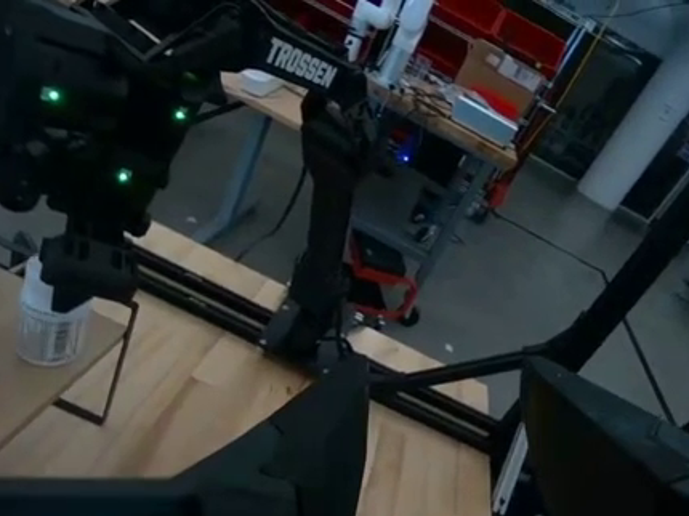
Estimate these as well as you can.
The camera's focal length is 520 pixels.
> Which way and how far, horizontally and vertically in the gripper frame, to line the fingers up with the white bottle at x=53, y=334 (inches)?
Left 12.1 in, then down 4.9 in
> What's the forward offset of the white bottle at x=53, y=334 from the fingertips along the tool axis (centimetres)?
29.9 cm
